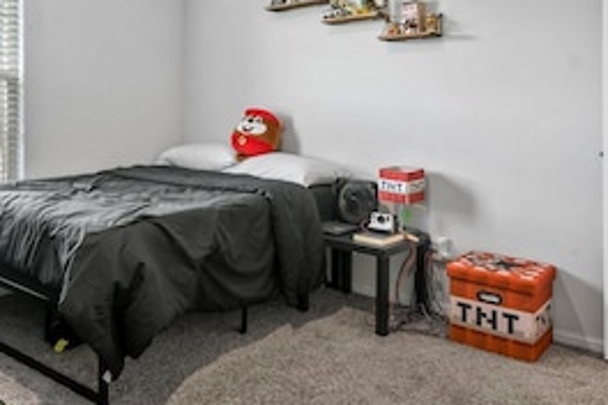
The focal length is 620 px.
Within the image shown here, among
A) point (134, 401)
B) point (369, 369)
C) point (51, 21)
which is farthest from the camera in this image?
point (51, 21)

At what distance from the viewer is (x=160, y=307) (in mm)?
2424

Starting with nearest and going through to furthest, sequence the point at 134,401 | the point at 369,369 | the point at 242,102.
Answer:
1. the point at 134,401
2. the point at 369,369
3. the point at 242,102

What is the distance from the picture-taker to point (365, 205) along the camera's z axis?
371cm

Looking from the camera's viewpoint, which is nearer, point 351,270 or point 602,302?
point 602,302

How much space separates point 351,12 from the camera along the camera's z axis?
12.2 feet

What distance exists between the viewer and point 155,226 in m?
2.54

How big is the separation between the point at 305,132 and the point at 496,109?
121 centimetres

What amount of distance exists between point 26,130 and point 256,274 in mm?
1711

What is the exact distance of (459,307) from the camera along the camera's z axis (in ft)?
10.8

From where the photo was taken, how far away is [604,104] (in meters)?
3.05

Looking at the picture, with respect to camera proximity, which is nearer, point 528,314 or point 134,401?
point 134,401

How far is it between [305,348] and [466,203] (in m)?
1.21

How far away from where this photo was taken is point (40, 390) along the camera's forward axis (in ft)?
8.15

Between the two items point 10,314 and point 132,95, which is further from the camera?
point 132,95

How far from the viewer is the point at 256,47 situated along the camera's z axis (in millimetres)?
4265

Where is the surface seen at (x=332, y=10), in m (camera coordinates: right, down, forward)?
(0.17, -1.22, 3.87)

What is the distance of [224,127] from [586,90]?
231 centimetres

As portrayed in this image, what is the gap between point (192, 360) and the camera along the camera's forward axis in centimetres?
287

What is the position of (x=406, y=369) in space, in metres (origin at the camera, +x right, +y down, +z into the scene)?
(0.41, 0.70, 2.98)

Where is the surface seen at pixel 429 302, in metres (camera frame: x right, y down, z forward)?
(0.64, 0.52, 3.73)

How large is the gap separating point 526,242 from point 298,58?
67.9 inches

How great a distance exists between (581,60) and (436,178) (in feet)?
3.07
